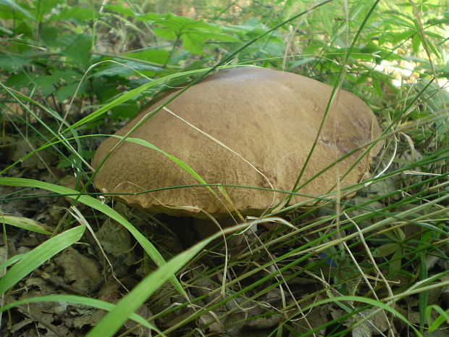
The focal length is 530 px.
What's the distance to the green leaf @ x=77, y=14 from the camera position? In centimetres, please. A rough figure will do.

43 cm or so.

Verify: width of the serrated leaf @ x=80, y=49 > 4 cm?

No.

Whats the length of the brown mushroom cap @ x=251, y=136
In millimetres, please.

Roughly 178 mm at its longest.

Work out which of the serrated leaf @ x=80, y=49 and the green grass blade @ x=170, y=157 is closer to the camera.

The closer one is the green grass blade.

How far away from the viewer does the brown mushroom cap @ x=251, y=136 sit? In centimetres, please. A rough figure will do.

The camera is 32 cm from the brown mushroom cap @ x=251, y=136.

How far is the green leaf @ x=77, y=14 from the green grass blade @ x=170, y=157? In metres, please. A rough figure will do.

It comes to 0.20 m.

